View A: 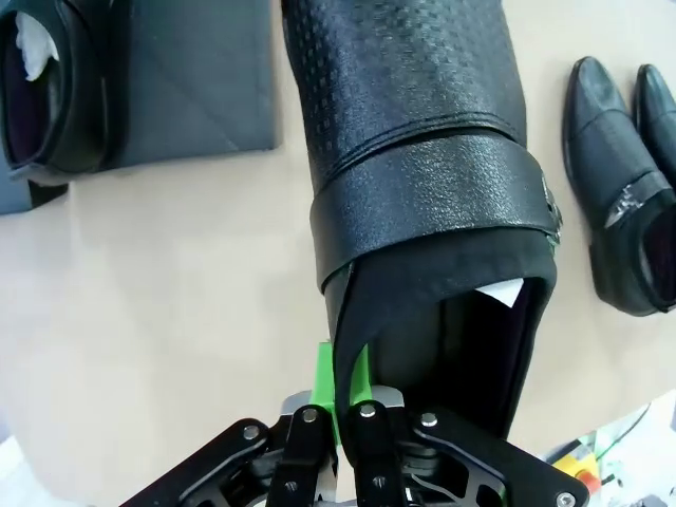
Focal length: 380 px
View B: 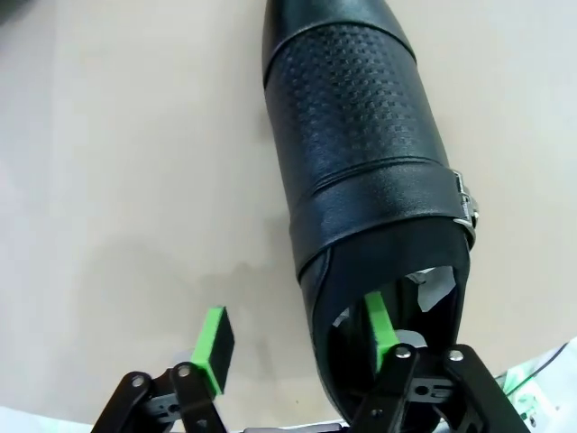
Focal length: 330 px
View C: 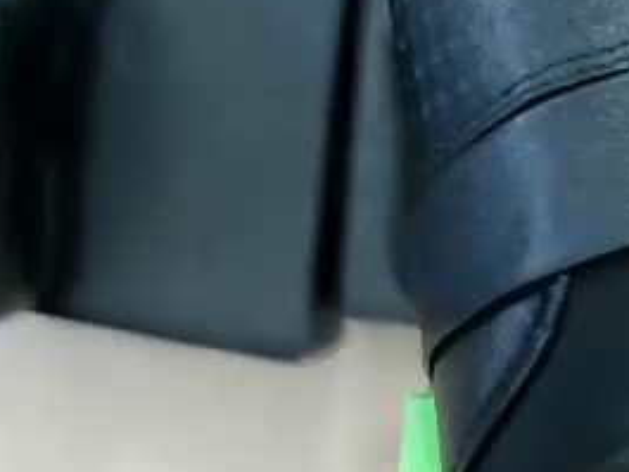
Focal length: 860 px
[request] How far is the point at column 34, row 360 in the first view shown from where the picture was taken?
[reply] roughly 0.335 m
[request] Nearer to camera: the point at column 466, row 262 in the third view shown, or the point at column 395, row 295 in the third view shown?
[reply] the point at column 466, row 262 in the third view shown
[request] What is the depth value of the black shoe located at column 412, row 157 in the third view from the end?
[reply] roughly 0.091 m
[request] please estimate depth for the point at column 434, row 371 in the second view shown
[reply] roughly 0.090 m
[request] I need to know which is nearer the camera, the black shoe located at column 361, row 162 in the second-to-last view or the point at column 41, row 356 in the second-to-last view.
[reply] the black shoe located at column 361, row 162 in the second-to-last view
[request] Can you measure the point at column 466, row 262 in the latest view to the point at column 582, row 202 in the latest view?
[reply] roughly 0.016 m
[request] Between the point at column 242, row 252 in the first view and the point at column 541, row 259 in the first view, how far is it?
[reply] roughly 0.285 m
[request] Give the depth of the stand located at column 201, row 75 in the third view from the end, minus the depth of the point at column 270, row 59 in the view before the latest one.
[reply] 0.102 m
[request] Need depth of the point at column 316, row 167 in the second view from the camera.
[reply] roughly 0.122 m
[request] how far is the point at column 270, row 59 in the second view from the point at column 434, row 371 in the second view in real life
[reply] roughly 0.146 m
